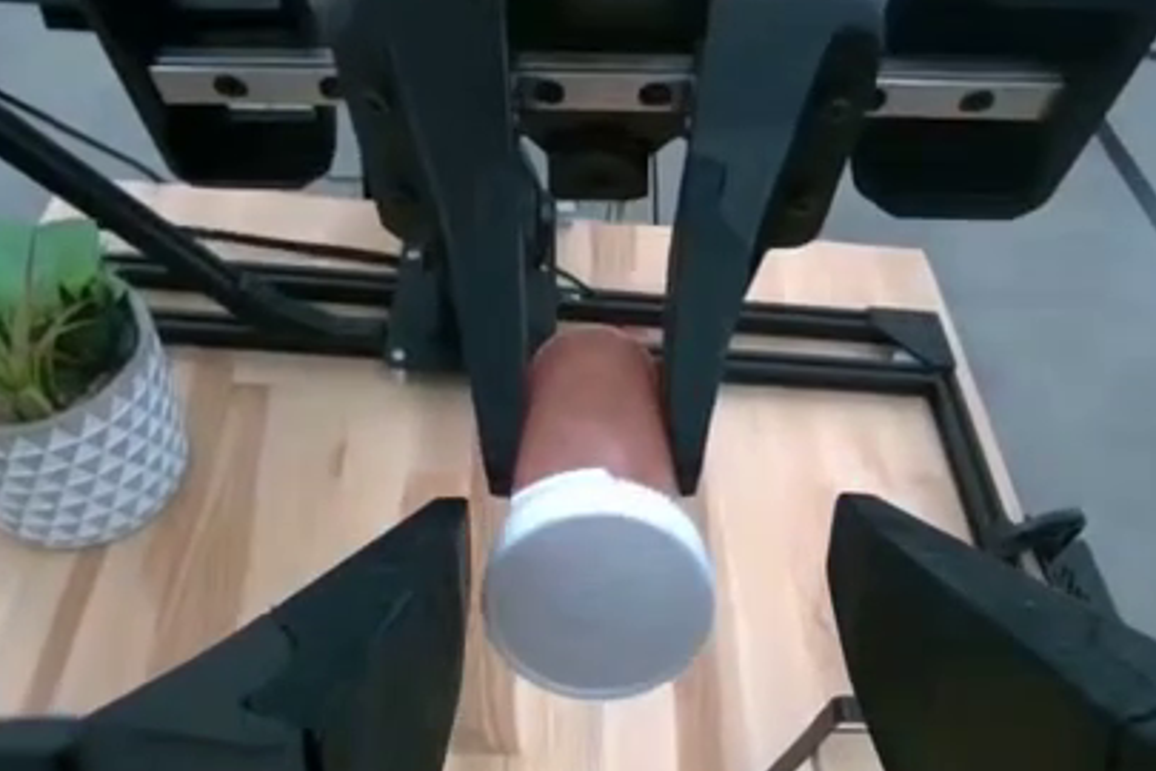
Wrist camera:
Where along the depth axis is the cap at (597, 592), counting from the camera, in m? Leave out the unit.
0.108

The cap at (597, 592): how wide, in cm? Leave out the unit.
2.6

